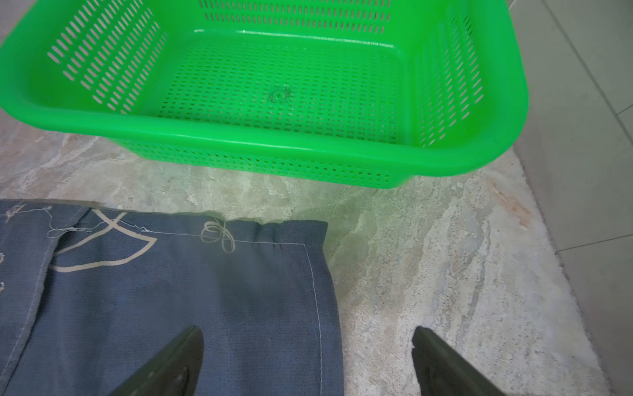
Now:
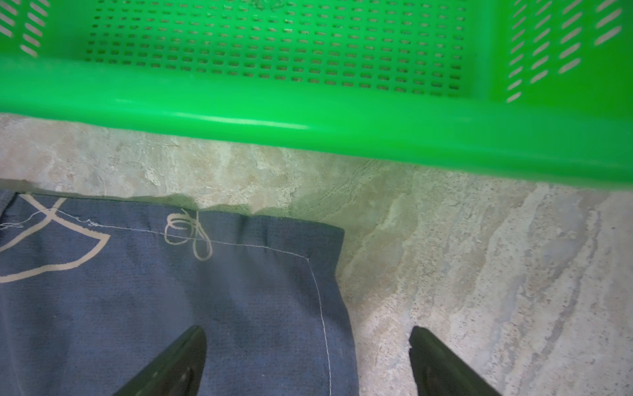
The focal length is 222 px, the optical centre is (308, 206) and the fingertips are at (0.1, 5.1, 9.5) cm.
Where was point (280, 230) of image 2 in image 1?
[285, 229]
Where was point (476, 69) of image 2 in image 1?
[404, 139]
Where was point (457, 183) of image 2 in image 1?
[400, 204]
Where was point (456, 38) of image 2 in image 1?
[391, 122]
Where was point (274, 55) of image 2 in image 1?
[281, 127]
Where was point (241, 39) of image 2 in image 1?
[260, 118]
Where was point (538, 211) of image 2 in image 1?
[452, 220]
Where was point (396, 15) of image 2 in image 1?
[355, 109]
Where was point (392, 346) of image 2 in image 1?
[365, 314]
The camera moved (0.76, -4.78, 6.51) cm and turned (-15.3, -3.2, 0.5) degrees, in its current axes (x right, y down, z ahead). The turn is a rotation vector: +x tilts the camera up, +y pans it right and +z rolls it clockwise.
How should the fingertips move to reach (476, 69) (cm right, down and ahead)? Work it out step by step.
Match in image 1: (404, 139)
Lens distortion: small
With the camera's turn undone = (404, 139) rotated by (15.3, 3.2, -0.5) degrees = (432, 62)
Shift in x = 432 − 476 = -44 px
Pixels from centre = 432 − 308 = 124 px
Depth = (focal length × move right − pixels from centre × move ahead) / shift = (222 × 0.76 − 124 × 6.51) / (-44) = (168.72 − 807.24) / (-44) = -638.52 / (-44) = 14.5 cm
Right of the camera ≈ 11.0 cm
Down from the camera ≈ -8.3 cm
From the fingertips = (right, down, depth) − fingertips = (11.0, -8.3, 14.5) − (0.1, 5.1, 9.5) = (10.9, -13.4, 5.0) cm
Between the fingers? no
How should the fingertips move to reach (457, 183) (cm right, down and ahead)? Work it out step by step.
Match in image 1: (400, 204)
Lens distortion: small
With the camera's turn undone = (400, 204) rotated by (15.3, 3.2, -0.5) degrees = (419, 141)
Shift in y = 141 − 183 = -42 px
Pixels from centre = 141 − 206 = -65 px
Depth = (focal length × move down − pixels from centre × move ahead) / shift = (222 × (-4.78) − (-65) × 6.51) / (-42) = (-1061.16 − (-423.15)) / (-42) = -638.01 / (-42) = 15.2 cm
Right of the camera = (x − centre x) × depth / focal length = (457 − 308) × 15.2 / 222 = 10.2 cm
Down from the camera = (y − centre y) × depth / focal length = (183 − 206) × 15.2 / 222 = -1.6 cm
From the fingertips = (right, down, depth) − fingertips = (10.2, -1.6, 15.2) − (0.1, 5.1, 9.5) = (10.1, -6.7, 5.7) cm
Between the fingers? no
